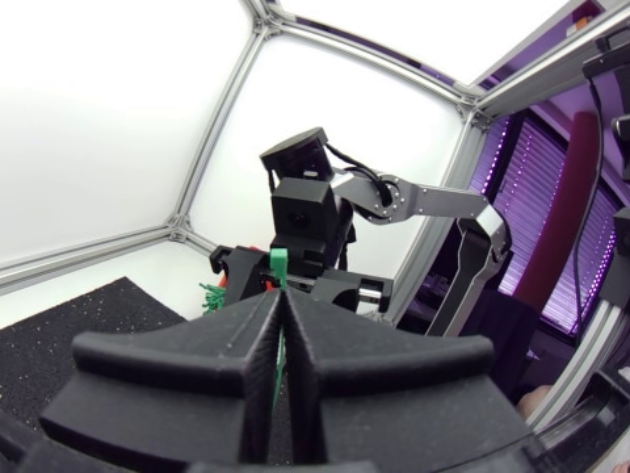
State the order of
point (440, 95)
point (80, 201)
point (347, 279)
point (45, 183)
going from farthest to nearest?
point (440, 95) > point (80, 201) > point (45, 183) > point (347, 279)

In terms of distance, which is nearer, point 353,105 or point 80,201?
point 80,201

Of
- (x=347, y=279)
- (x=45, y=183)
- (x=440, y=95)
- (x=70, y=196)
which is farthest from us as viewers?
(x=440, y=95)

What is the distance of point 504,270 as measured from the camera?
1803 millimetres

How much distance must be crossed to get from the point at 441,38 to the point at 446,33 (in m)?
0.030

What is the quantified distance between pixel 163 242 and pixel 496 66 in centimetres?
103.8

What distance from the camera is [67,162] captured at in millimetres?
389

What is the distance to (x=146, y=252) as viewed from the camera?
28.13 inches

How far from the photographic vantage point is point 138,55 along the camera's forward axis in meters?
0.425

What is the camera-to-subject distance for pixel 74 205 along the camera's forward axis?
1.482 feet

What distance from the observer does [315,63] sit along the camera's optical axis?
31.32 inches

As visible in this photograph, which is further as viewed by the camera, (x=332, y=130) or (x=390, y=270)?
(x=390, y=270)

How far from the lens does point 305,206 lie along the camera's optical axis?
224 mm

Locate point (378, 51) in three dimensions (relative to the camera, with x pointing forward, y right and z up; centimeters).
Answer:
(78.4, 21.4, 56.5)

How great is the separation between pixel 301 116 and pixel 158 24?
1.623 feet

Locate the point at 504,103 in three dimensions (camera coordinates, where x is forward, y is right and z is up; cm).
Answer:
(60.2, 50.5, 32.8)

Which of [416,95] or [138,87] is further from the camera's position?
[416,95]

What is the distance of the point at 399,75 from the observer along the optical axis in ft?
2.546

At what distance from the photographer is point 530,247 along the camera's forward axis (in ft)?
8.181

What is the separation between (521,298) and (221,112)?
8.300ft

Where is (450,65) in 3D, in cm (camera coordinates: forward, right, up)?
(64.0, 37.8, 44.3)

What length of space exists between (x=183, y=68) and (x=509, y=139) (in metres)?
2.724

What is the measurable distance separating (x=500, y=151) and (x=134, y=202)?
9.406 feet
